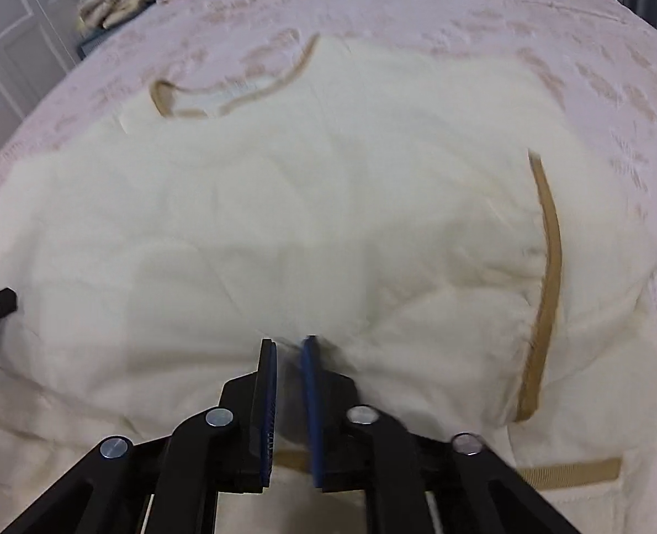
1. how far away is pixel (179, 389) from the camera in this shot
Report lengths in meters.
Around 0.128 meters.
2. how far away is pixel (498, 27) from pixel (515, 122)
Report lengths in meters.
Estimated: 0.296 meters.
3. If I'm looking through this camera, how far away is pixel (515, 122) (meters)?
Depth: 0.174 meters.
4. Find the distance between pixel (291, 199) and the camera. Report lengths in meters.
0.176 meters, roughly.
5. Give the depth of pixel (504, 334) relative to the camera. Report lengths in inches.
Its depth is about 4.6 inches.
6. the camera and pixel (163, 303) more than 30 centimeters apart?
No
